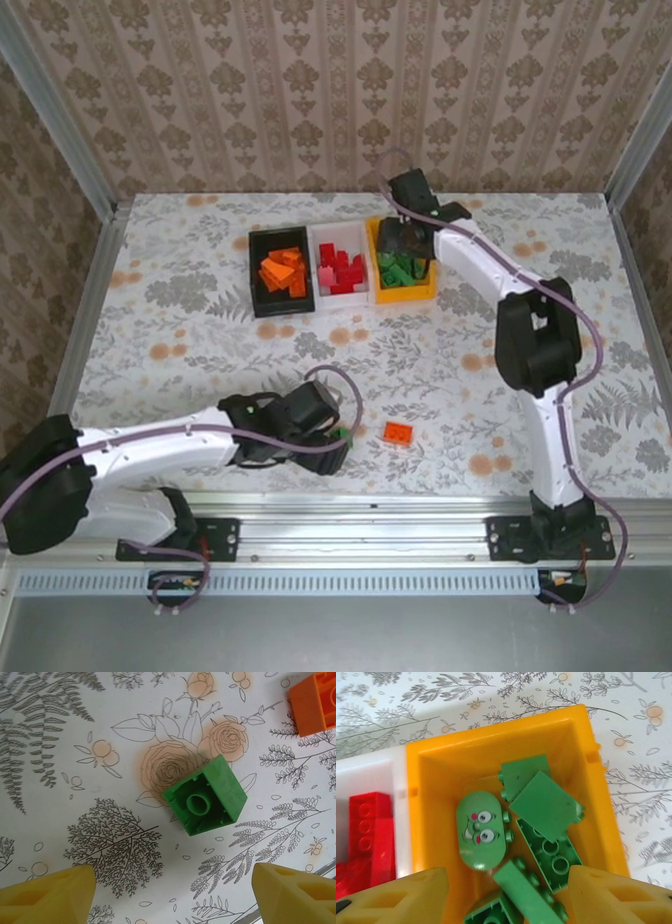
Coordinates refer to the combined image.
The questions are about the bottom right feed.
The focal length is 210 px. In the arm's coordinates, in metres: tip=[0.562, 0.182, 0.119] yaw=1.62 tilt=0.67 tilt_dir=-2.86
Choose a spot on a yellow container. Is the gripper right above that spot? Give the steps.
Yellow container: at (493, 730)
Where the gripper would land: (523, 861)
Error right in the picture ≈ -0.011 m
Error up in the picture ≈ 0.085 m
Picture right, in the arm's axes = (cos(yaw), sin(yaw)) = (cos(1.62), sin(1.62)) = (-0.049, 0.999)
Picture up, in the arm's axes = (-sin(yaw), cos(yaw)) = (-0.999, -0.049)
Move = error right × picture right + error up × picture up = -0.011 × (-0.049, 0.999) + 0.085 × (-0.999, -0.049) = (-0.084, -0.015) m
New position = tip + move = (0.562, 0.182) + (-0.084, -0.015) = (0.478, 0.167) m
Length of the move = √((-0.084)² + (-0.015)²) = 0.085 m
Lined up (within 0.02 m)? 0.085 ≥ 0.02, so no
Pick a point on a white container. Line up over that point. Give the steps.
White container: at (367, 764)
Where the gripper would land: (523, 861)
Error right in the picture ≈ -0.102 m
Error up in the picture ≈ 0.069 m
Picture right, in the arm's axes = (cos(yaw), sin(yaw)) = (cos(1.62), sin(1.62)) = (-0.049, 0.999)
Picture up, in the arm's axes = (-sin(yaw), cos(yaw)) = (-0.999, -0.049)
Move = error right × picture right + error up × picture up = -0.102 × (-0.049, 0.999) + 0.069 × (-0.999, -0.049) = (-0.064, -0.105) m
New position = tip + move = (0.562, 0.182) + (-0.064, -0.105) = (0.498, 0.077) m
Length of the move = √((-0.064)² + (-0.105)²) = 0.123 m
Lined up already (within 0.02 m)? 0.123 ≥ 0.02, so no
